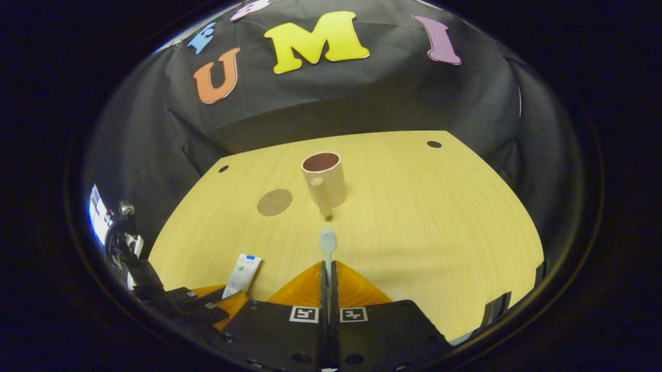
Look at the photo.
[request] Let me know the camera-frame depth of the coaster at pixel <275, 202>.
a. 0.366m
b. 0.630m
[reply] a
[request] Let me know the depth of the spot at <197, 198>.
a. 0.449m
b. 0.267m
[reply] a
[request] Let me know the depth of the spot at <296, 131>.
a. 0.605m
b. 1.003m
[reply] a
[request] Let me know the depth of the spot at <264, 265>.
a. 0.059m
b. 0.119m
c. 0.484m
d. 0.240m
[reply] d
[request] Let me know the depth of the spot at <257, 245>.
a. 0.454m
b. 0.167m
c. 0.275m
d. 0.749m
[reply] c
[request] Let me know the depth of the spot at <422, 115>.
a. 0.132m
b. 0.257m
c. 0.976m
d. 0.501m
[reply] d
